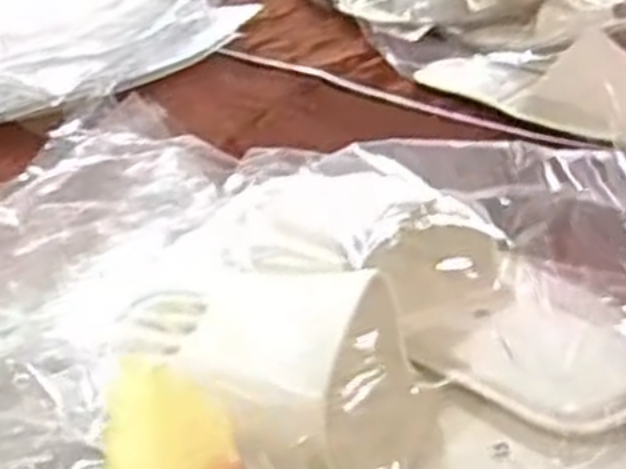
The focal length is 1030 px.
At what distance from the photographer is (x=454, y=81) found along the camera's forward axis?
0.995m

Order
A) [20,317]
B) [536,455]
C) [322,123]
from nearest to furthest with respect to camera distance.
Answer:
[536,455] < [20,317] < [322,123]

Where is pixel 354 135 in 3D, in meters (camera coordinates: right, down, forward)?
(0.036, -0.086, 0.901)

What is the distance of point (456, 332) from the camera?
1.721ft

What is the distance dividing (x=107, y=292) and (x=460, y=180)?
214mm

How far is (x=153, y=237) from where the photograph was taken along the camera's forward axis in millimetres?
626

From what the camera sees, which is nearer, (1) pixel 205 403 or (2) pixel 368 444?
(1) pixel 205 403

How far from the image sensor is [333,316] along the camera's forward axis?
47.8 centimetres

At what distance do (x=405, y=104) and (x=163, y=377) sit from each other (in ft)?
1.928

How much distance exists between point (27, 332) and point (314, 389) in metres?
0.210

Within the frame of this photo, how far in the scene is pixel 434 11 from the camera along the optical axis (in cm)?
110.4

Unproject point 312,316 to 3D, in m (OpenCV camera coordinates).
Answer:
(0.000, 0.038, 0.479)

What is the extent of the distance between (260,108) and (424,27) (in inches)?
9.35

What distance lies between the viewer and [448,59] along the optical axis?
1009 mm

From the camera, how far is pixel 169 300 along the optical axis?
546mm

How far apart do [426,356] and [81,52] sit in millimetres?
546

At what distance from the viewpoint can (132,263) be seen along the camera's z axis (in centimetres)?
61.6

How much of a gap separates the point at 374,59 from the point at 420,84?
0.189ft

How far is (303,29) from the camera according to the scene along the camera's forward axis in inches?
43.92

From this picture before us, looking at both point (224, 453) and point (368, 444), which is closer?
point (224, 453)

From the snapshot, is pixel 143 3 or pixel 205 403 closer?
pixel 205 403

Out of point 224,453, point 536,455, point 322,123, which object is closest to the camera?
point 224,453

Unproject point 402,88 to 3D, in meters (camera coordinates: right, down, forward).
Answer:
(0.086, -0.141, 1.009)
